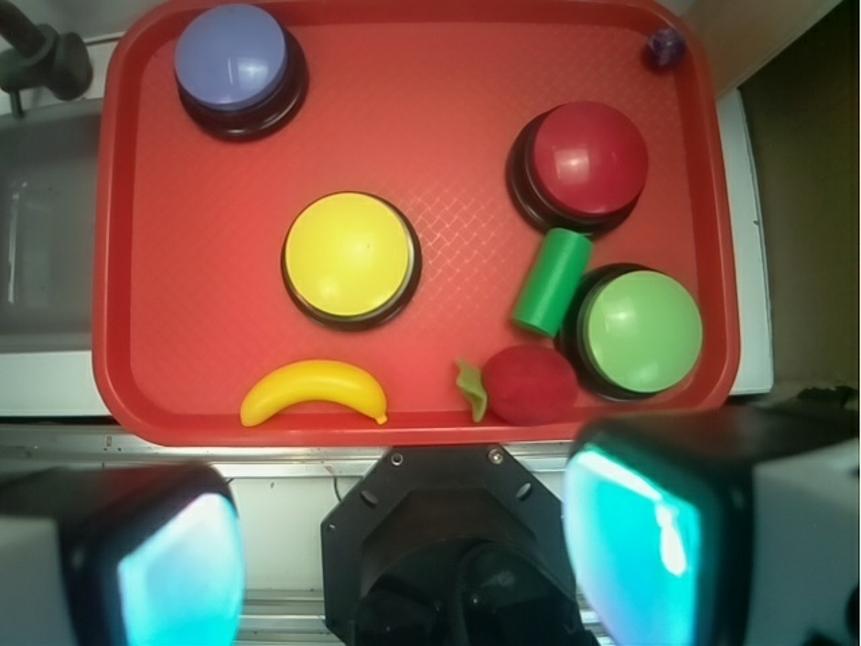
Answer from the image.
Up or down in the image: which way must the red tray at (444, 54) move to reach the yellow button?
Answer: down
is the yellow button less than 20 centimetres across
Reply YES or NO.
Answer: YES
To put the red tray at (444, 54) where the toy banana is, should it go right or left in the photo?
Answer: left
